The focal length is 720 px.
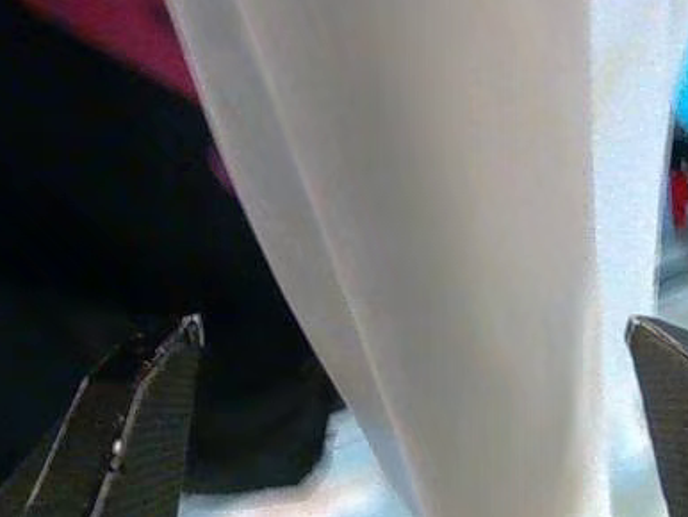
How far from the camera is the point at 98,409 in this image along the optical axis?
84mm

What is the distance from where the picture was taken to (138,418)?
0.083 metres

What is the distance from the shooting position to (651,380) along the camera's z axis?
0.108 metres

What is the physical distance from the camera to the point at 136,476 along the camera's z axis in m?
0.081

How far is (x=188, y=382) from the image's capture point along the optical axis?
102 millimetres

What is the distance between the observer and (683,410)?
97 mm

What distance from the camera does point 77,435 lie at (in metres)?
0.080

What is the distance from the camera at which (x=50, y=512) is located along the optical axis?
7.2 centimetres

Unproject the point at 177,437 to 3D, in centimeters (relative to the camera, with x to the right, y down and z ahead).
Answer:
(-2.2, 2.4, 9.7)

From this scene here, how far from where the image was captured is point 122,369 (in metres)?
0.089
